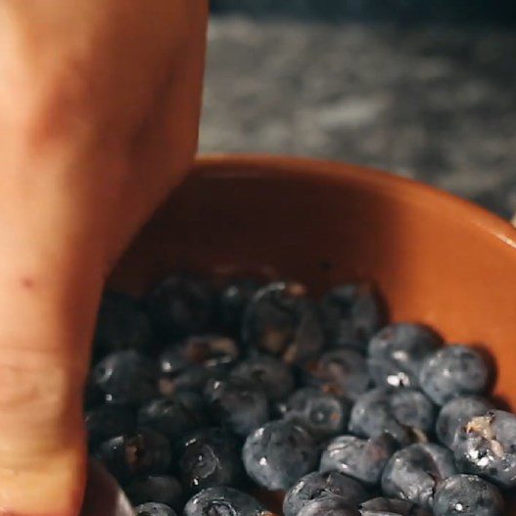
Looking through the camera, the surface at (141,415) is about 32.6 cm away.
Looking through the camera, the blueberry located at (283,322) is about 34.2 cm away.
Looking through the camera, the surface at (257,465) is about 31.2 cm away.
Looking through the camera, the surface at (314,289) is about 35.2 cm away.
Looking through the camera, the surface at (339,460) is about 31.2 cm away.
